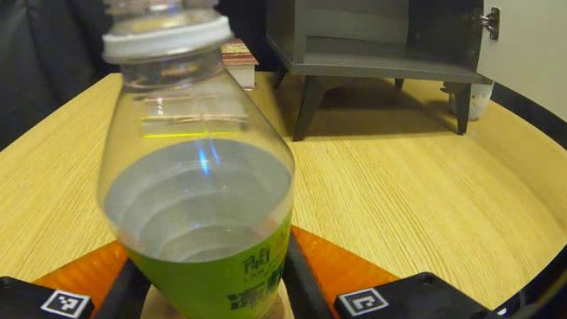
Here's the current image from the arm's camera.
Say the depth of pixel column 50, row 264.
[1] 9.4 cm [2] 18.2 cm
[2] 18.2 cm

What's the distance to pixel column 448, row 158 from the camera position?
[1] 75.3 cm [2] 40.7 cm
[2] 40.7 cm

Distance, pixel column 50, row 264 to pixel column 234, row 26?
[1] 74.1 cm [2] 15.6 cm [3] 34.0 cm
[1] 74.1 cm

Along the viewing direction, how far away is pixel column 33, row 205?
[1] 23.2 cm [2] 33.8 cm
[1] 23.2 cm

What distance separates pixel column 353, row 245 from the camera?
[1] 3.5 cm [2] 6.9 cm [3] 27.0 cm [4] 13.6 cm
[3] 27.0 cm

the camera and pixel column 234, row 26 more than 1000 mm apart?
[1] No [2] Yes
[1] No

